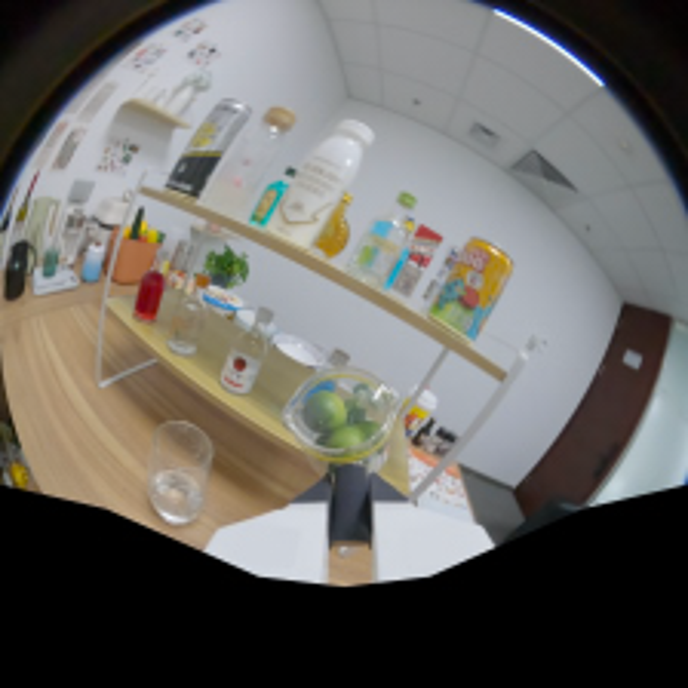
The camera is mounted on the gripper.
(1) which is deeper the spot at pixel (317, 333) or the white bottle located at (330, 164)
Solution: the spot at pixel (317, 333)
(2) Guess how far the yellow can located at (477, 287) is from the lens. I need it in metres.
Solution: I'd estimate 0.210m.
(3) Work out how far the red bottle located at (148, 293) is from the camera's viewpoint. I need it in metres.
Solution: Around 0.270m.
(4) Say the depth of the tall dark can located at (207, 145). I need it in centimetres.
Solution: It's about 21.2cm away.
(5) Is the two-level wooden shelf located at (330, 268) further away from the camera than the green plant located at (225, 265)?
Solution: no
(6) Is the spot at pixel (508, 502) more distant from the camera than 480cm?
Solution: no
